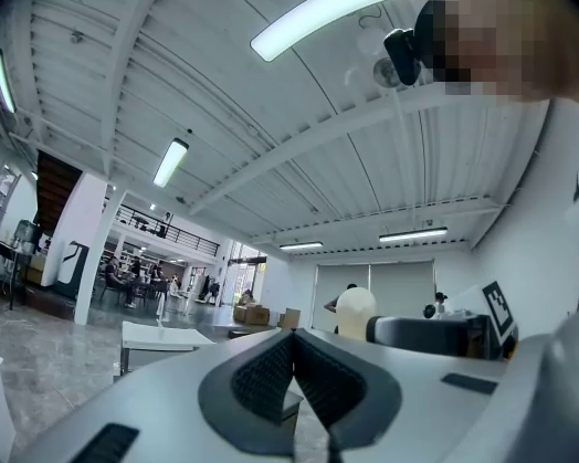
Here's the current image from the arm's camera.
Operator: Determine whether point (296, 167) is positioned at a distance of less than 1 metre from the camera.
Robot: Nope
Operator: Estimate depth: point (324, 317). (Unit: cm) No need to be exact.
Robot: 458 centimetres
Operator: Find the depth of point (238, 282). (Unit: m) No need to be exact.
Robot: 5.67 metres
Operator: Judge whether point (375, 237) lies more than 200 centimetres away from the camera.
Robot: Yep
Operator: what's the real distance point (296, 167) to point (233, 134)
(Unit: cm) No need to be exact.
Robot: 86 centimetres
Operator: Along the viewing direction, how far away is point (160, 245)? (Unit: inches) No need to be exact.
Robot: 208 inches
